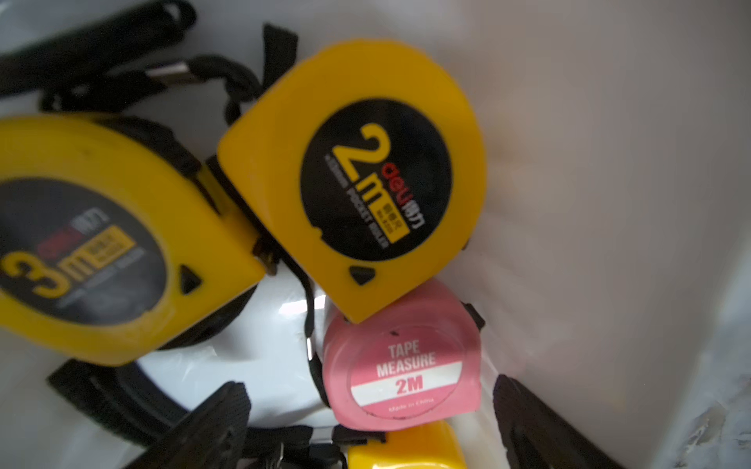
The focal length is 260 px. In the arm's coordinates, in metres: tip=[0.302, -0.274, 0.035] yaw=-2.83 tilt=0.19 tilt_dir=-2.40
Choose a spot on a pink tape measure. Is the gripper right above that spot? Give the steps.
Pink tape measure: at (402, 364)
Spot straight below the gripper: (371, 392)
Gap right in the picture: about 0.011 m
Gap up in the picture: about 0.012 m
Picture right, in the arm's axes = (cos(yaw), sin(yaw)) = (cos(-2.83), sin(-2.83)) = (-0.952, -0.307)
Picture up, in the arm's axes = (-sin(yaw), cos(yaw)) = (0.307, -0.952)
Move = gap right * picture right + gap up * picture up = 0.011 * (-0.952, -0.307) + 0.012 * (0.307, -0.952) = (-0.007, -0.015) m
Target = tip + move = (0.302, -0.274) + (-0.007, -0.015) = (0.295, -0.289) m
Distance to move = sqrt((-0.007)^2 + (-0.015)^2) = 0.017 m
Lined up (within 0.02 m)? 0.017 < 0.02, so yes
